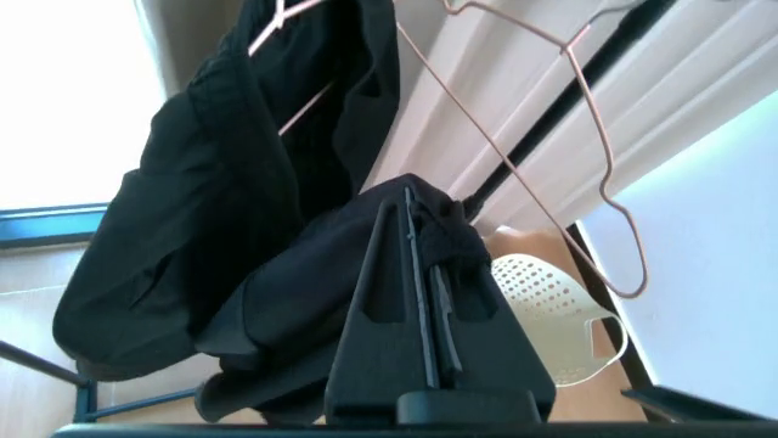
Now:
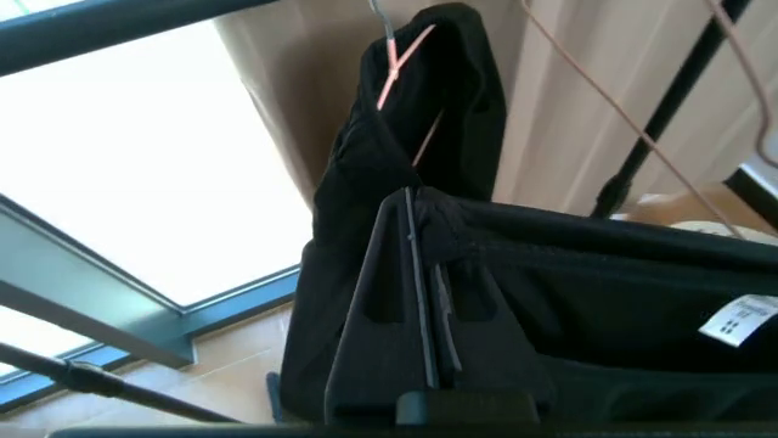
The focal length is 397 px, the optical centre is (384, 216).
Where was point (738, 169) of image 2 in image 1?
[573, 224]
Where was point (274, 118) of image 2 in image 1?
[155, 19]
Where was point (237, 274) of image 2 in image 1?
[76, 186]
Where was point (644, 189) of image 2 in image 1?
[502, 219]
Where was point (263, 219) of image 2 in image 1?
[124, 134]
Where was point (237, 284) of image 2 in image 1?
[74, 197]
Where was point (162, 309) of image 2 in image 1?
out of view
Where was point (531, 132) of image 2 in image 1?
[423, 134]
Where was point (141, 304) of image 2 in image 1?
out of view
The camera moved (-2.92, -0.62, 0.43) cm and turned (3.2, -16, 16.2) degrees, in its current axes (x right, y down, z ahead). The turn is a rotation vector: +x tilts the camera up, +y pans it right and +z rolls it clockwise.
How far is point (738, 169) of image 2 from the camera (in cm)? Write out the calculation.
Match in image 1: (573, 224)
Lens distortion: small
With the camera's turn undone = (573, 224) rotated by (-3.2, 16, -16.2) degrees = (729, 168)
Disparity in x = 729 - 738 = -9 px, too small to triangulate
Depth ~ 133.3 cm
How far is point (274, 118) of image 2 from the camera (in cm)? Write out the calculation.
Match in image 1: (155, 19)
Lens distortion: small
With the camera's turn undone = (155, 19) rotated by (-3.2, 16, -16.2) degrees = (252, 114)
Disparity in x = 252 - 274 = -22 px
Pixels from centre = 252 - 384 = -132 px
Depth = (focal length * move right - pixels from centre * move ahead) / disparity = (397 * (-2.92) - (-132) * 0.43) / (-22) = (-1159.24 - (-56.76)) / (-22) = -1102.48 / (-22) = 50.1 cm
